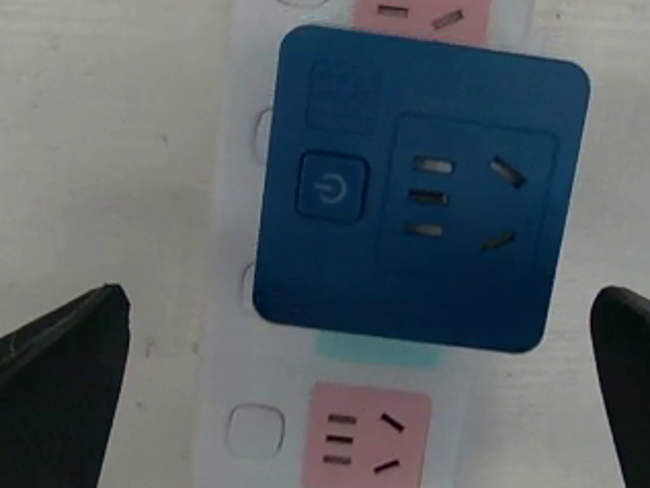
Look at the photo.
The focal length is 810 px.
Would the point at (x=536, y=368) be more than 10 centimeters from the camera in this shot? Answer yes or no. yes
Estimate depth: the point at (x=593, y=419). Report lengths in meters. around 0.257 meters
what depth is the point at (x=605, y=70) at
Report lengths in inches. around 9.1 inches
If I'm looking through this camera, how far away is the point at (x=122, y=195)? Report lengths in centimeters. around 24.7 centimeters
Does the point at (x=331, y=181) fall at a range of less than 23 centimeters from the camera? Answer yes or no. yes
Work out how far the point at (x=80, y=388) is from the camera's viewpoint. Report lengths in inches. around 5.1 inches
